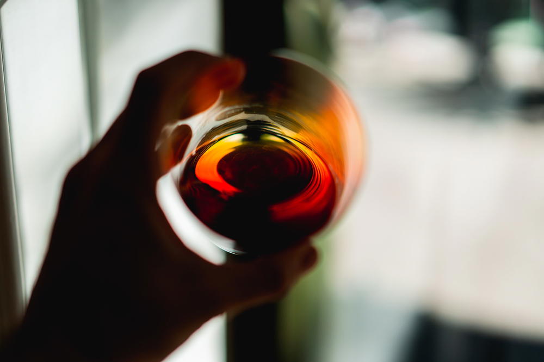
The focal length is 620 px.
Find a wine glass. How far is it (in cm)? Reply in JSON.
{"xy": [272, 157], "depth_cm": 25.2}
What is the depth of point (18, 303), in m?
0.30
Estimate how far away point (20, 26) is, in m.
0.29
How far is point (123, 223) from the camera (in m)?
0.22
